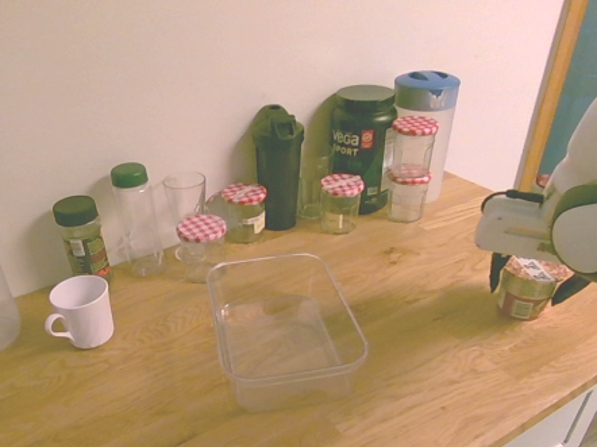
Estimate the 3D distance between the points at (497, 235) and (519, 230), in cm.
2.6
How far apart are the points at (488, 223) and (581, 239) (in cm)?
19.7
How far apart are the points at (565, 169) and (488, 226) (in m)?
0.11
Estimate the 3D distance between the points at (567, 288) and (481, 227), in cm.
16.1
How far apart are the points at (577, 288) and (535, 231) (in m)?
0.12
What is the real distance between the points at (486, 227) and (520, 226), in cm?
3.9
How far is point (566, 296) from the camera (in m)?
0.74
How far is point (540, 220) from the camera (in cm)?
64.9
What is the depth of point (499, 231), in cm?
68.4
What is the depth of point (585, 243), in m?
0.48
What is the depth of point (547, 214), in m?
0.63
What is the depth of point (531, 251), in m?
0.69
